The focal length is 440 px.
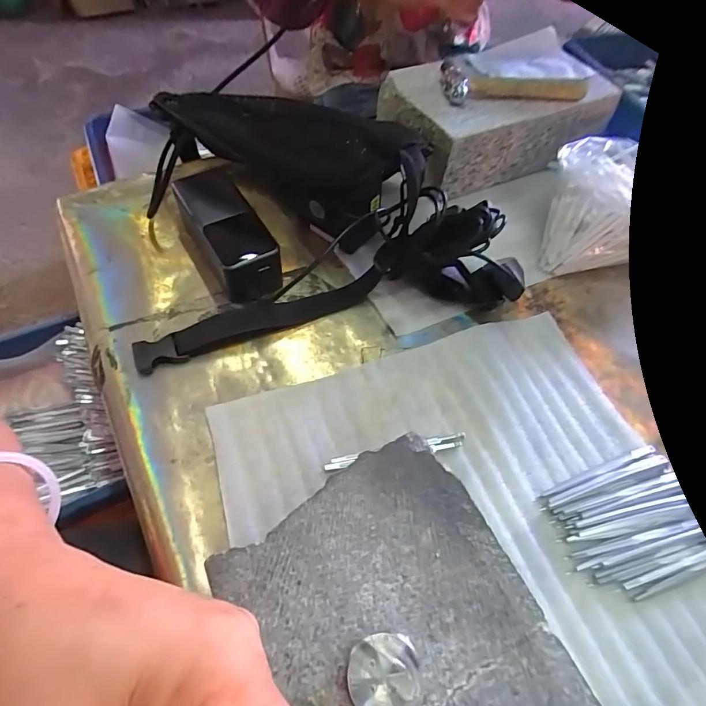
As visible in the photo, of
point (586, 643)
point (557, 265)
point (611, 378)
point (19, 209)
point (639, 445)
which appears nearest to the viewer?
point (586, 643)

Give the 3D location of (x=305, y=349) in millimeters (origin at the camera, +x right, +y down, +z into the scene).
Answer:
(-41, -3, 380)

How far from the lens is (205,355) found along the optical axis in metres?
0.372

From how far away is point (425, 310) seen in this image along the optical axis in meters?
0.410

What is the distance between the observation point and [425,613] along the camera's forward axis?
0.750ft

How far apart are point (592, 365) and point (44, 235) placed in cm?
139.0

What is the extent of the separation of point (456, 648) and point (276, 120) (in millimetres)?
453

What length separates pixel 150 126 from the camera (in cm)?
95.1

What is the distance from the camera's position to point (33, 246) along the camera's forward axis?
1188 mm

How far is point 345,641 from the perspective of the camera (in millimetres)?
221

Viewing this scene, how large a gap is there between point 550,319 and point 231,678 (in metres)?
0.382

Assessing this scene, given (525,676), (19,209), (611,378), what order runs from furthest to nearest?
(19,209) → (611,378) → (525,676)

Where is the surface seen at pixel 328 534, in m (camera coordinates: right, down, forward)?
(-0.014, 0.102, 0.247)

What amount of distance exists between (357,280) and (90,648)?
0.343m

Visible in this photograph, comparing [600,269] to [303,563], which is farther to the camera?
[600,269]

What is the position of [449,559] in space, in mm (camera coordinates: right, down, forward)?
(53, 114, 243)

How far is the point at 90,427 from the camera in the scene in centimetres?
56.8

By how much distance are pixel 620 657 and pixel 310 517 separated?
21.2 centimetres

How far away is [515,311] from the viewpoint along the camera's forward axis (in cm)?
42.2

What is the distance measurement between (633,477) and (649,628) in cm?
9.8

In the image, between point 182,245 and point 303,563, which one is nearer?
point 303,563

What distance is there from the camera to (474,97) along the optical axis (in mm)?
469

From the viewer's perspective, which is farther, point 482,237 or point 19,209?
point 19,209
